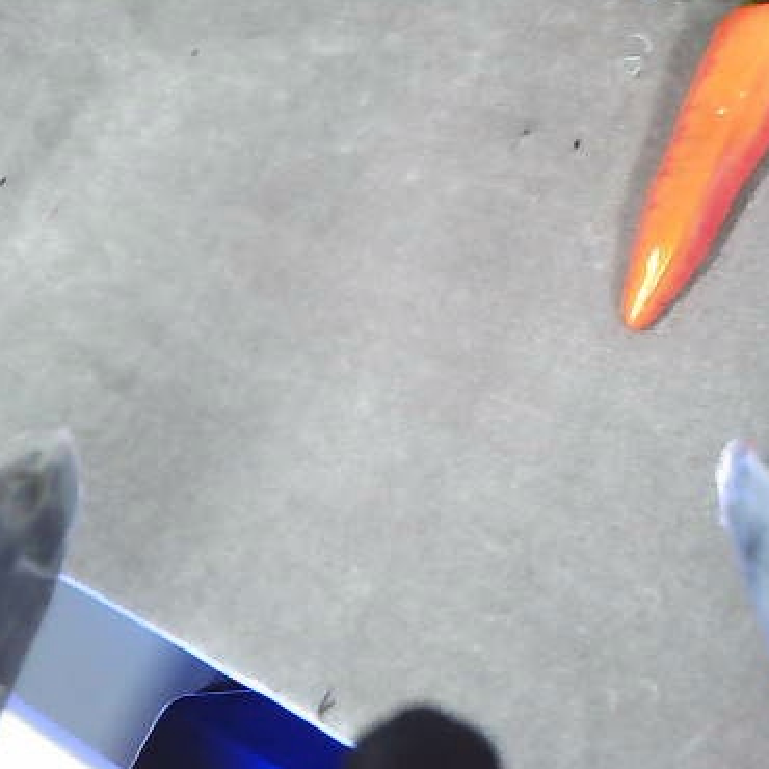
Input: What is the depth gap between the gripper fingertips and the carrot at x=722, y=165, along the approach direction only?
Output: 9.2 inches
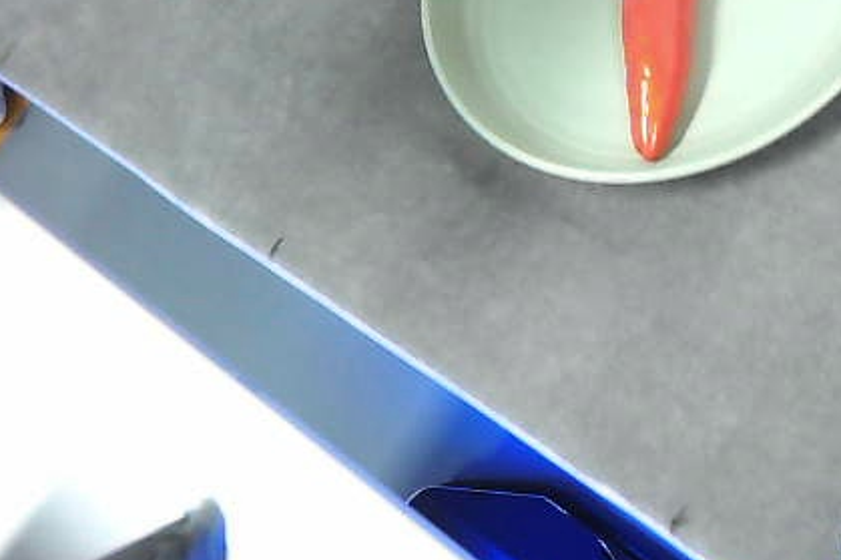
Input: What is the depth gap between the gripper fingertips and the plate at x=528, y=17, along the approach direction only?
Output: 12.1 inches
